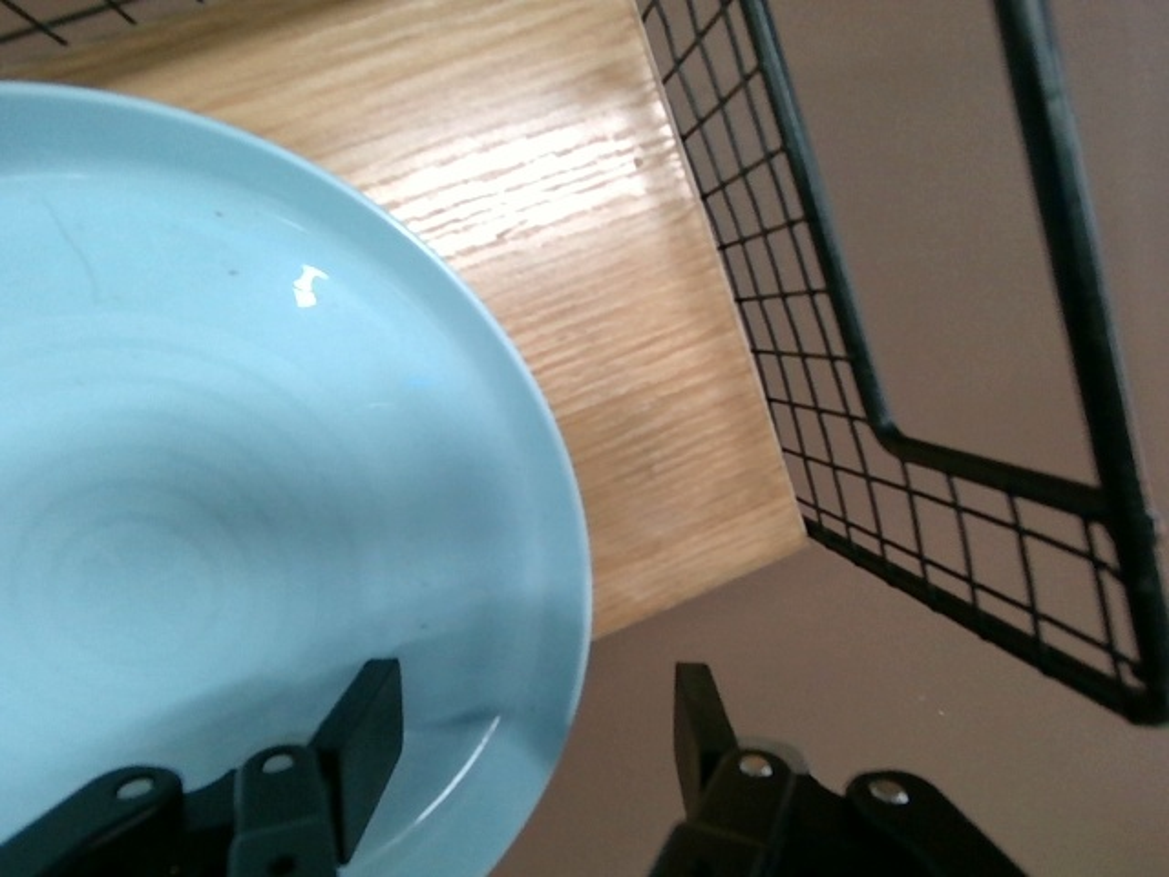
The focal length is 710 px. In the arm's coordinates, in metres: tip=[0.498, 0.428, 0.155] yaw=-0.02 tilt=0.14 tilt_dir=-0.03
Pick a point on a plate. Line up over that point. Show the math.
Plate: pixel (285, 470)
Where the gripper would land: (542, 698)
Gap right in the picture ~ -0.054 m
Gap up in the picture ~ 0.056 m
Picture right, in the arm's axes = (cos(yaw), sin(yaw)) = (cos(-0.02), sin(-0.02)) = (1.000, -0.020)
Picture up, in the arm's axes = (-sin(yaw), cos(yaw)) = (0.020, 1.000)
Move = gap right * picture right + gap up * picture up = -0.054 * (1.000, -0.020) + 0.056 * (0.020, 1.000) = (-0.053, 0.057) m
Goal = tip + move = (0.498, 0.428) + (-0.053, 0.057) = (0.445, 0.485) m
Length of the move = sqrt((-0.053)**2 + 0.057**2) = 0.078 m
Lined up before moving (within 0.02 m)? 0.078 >= 0.02, so no
